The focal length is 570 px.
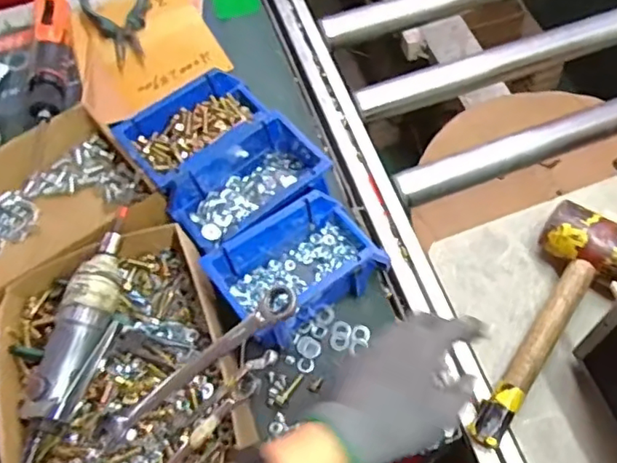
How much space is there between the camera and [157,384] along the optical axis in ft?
1.843

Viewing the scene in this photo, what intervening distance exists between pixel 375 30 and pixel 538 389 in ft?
1.924

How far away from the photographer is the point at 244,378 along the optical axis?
0.494 m

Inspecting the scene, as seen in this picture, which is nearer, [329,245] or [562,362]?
[562,362]

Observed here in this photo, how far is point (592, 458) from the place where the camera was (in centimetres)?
51.1

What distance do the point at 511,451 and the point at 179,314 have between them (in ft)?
1.167

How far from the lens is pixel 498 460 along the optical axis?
525 mm

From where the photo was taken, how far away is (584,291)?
0.553m

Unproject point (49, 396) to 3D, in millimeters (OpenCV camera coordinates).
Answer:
(-205, 136, 508)

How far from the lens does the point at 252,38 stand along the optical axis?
2.605ft

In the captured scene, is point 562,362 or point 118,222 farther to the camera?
point 118,222

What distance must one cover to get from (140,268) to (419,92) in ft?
1.431

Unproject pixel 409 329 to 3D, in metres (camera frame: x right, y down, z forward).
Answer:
(0.079, 0.075, 0.430)

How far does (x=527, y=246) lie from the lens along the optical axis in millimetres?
625

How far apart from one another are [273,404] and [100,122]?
0.396m

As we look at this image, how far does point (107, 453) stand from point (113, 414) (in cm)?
3.3

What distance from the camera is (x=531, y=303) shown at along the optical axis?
1.945 feet

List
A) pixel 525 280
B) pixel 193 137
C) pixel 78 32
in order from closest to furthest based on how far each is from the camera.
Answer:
1. pixel 525 280
2. pixel 193 137
3. pixel 78 32

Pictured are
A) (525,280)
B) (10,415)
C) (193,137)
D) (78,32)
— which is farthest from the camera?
(78,32)

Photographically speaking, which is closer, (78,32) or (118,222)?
(118,222)

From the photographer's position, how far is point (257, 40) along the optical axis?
79.2 cm

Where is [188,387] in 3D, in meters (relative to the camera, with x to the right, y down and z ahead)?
(-0.105, 0.144, 0.550)

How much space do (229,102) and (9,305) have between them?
1.012 feet
